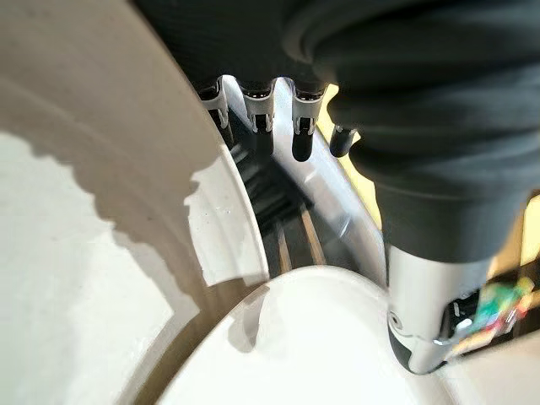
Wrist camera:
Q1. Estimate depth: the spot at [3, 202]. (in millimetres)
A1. 79 millimetres

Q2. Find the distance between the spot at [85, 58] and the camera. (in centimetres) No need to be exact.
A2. 8 centimetres

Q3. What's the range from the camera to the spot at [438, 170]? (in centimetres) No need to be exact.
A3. 5 centimetres

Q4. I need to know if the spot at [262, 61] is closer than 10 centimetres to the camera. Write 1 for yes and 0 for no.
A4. 1

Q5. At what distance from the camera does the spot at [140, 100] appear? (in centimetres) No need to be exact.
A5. 9 centimetres

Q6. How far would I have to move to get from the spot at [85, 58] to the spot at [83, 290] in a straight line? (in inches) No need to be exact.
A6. 3 inches

